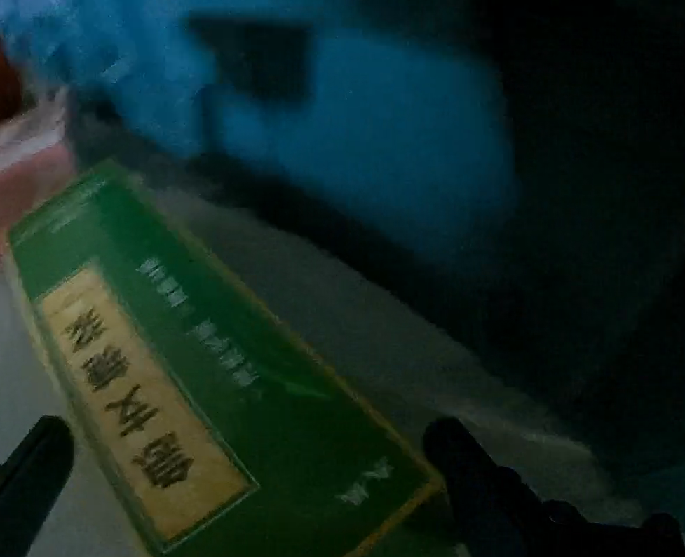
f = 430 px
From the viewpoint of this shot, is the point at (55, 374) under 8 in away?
Yep
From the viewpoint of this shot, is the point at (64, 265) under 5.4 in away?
Yep
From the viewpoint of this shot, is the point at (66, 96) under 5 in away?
Nope
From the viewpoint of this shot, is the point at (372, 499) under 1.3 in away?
Nope
